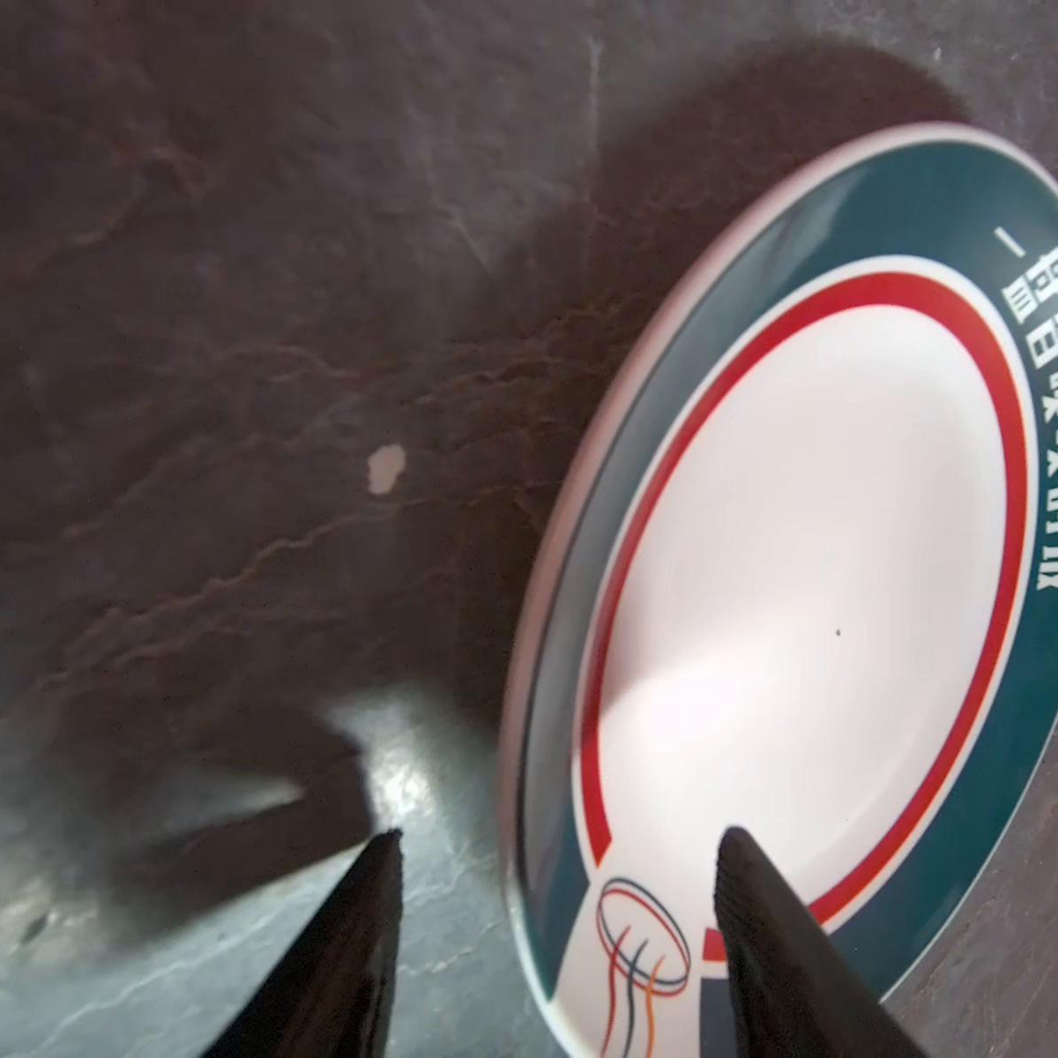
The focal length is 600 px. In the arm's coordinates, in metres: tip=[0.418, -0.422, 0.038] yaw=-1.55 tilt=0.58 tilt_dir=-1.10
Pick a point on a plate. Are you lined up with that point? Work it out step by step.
Plate: pixel (809, 600)
Going straight down, the gripper lands at: (549, 863)
Gap right in the picture ≈ 0.078 m
Gap up in the picture ≈ 0.023 m
Picture right, in the arm's axes = (cos(yaw), sin(yaw)) = (cos(-1.55), sin(-1.55)) = (0.021, -1.000)
Picture up, in the arm's axes = (-sin(yaw), cos(yaw)) = (1.000, 0.021)
Move = gap right · picture right + gap up · picture up = 0.078 · (0.021, -1.000) + 0.023 · (1.000, 0.021) = (0.025, -0.078) m
Goal = tip + move = (0.418, -0.422) + (0.025, -0.078) = (0.443, -0.500) m
Distance to move = √(0.025² + (-0.078)²) = 0.082 m
Lined up (within 0.02 m)? 0.082 ≥ 0.02, so no
